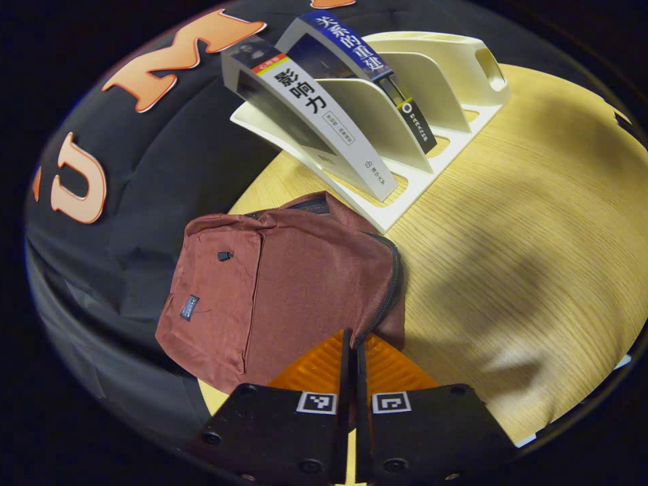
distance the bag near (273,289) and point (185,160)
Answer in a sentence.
It comes to 46 centimeters.

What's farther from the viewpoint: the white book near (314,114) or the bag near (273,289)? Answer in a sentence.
It would be the bag.

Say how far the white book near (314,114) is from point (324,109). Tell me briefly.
Just about 1 centimeter.

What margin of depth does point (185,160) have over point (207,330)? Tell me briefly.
Roughly 16 centimeters.

